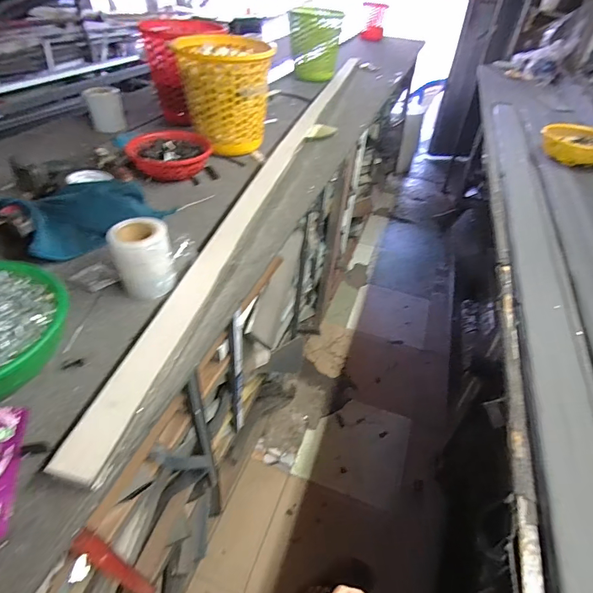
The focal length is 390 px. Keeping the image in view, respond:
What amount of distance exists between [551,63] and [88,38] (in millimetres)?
2652

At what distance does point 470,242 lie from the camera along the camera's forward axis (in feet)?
6.993

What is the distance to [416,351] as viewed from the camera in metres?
1.902

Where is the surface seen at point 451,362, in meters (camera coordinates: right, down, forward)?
(0.657, 0.282, 1.641)

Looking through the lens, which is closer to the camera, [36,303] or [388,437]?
[36,303]

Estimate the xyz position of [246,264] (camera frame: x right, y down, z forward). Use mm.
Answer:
(-90, -57, 700)

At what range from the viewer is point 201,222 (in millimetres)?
819

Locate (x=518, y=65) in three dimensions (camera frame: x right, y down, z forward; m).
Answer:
(1.283, -1.331, 2.228)

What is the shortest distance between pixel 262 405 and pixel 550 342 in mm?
963

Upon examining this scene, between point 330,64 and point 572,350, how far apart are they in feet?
5.032

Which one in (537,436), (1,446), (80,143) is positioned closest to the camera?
(1,446)

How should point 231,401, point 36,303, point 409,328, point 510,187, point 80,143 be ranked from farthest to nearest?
1. point 409,328
2. point 510,187
3. point 80,143
4. point 231,401
5. point 36,303

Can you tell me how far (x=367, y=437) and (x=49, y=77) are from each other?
2.486 meters

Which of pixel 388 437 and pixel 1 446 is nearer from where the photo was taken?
pixel 1 446

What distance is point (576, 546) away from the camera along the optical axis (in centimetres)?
46.1

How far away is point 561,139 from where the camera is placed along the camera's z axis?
1344mm

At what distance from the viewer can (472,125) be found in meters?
2.490

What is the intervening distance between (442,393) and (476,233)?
987 mm

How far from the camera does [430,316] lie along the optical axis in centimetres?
203.8

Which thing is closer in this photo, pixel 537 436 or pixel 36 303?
pixel 36 303

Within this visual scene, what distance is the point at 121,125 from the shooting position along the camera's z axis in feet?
3.673

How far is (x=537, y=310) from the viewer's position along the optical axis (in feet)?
2.531

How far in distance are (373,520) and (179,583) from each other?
602mm
